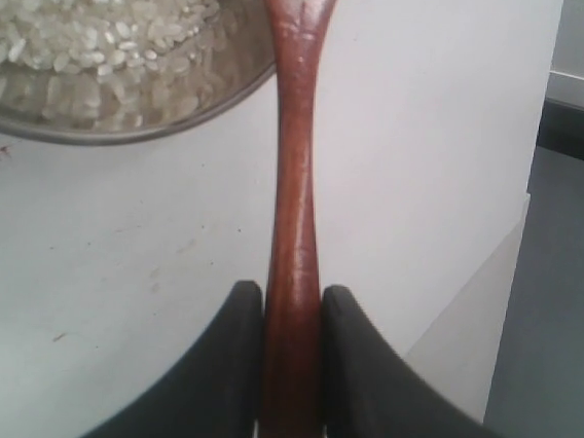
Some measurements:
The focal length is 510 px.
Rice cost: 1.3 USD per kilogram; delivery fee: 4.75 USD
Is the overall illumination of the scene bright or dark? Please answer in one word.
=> Bright
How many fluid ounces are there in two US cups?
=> There are 16 US fluid ounces in two US cups.
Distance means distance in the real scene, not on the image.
Next, the distance between point column 160, row 177 and point column 42, row 263. Round it.
=> Taking depth into account, point column 160, row 177 and point column 42, row 263 are 5 centimetres apart.
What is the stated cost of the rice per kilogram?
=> The stated cost of the rice is 1.3 USD per kilogram.
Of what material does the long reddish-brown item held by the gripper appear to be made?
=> Polished or lacquered wood
Looking at this photo, what's the depth of point column 537, row 12? Round it.
=> In camera coordinates, point column 537, row 12 has a depth of 42 centimetres.
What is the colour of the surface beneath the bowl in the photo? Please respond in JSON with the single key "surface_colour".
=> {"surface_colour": "white"}
From where this photo was taken, how far away is the dark reddish-brown wooden spoon located at column 295, row 167? Round it.
=> The camera sees the dark reddish-brown wooden spoon located at column 295, row 167 at a depth of 10 centimetres.
How far does the dark reddish-brown wooden spoon located at column 295, row 167 sit from point column 90, row 246? Round it.
=> In the real scene, point column 90, row 246 and the dark reddish-brown wooden spoon located at column 295, row 167 are separated by 12 centimetres, point to point.
